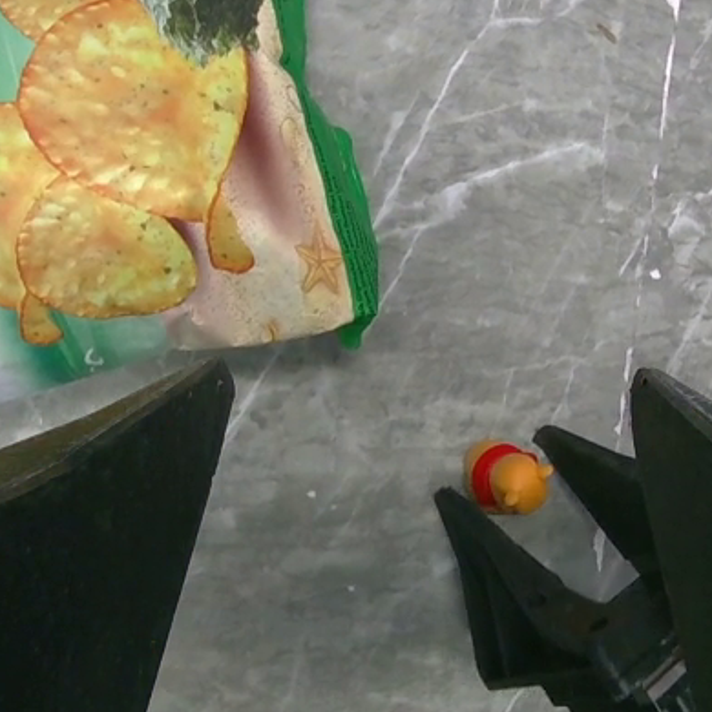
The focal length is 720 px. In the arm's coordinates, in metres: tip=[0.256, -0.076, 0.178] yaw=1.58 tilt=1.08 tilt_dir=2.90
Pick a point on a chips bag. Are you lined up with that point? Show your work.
Chips bag: at (115, 179)
Where the gripper would land, going straight down: (276, 384)
Error right in the image ≈ -0.064 m
Error up in the image ≈ 0.056 m
Image right, in the arm's axes = (cos(yaw), sin(yaw)) = (cos(1.58), sin(1.58)) = (-0.009, 1.000)
Image up, in the arm's axes = (-sin(yaw), cos(yaw)) = (-1.000, -0.009)
Move = error right × image right + error up × image up = -0.064 × (-0.009, 1.000) + 0.056 × (-1.000, -0.009) = (-0.055, -0.065) m
Goal = tip + move = (0.256, -0.076) + (-0.055, -0.065) = (0.201, -0.141) m
Distance to move = √((-0.055)² + (-0.065)²) = 0.085 m
Lined up (within 0.02 m)? 0.085 ≥ 0.02, so no
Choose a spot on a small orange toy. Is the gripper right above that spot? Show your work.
Small orange toy: at (508, 475)
Where the gripper would land, going straight down: (276, 384)
Error right in the image ≈ 0.090 m
Error up in the image ≈ -0.036 m
Image right, in the arm's axes = (cos(yaw), sin(yaw)) = (cos(1.58), sin(1.58)) = (-0.009, 1.000)
Image up, in the arm's axes = (-sin(yaw), cos(yaw)) = (-1.000, -0.009)
Move = error right × image right + error up × image up = 0.090 × (-0.009, 1.000) + (-0.036) × (-1.000, -0.009) = (0.035, 0.090) m
Goal = tip + move = (0.256, -0.076) + (0.035, 0.090) = (0.291, 0.014) m
Distance to move = √(0.035² + 0.090²) = 0.097 m
Lined up (within 0.02 m)? 0.097 ≥ 0.02, so no
